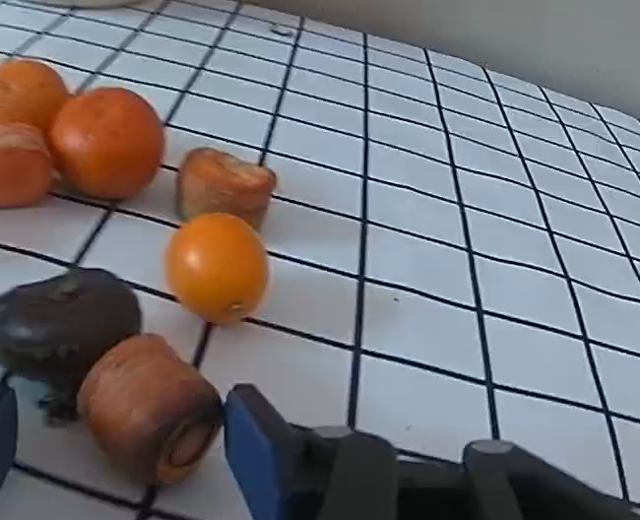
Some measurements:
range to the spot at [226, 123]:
34.6cm
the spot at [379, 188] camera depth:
33.4cm
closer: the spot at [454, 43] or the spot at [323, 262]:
the spot at [323, 262]
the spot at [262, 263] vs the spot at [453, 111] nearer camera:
the spot at [262, 263]
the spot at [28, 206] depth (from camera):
24.6cm
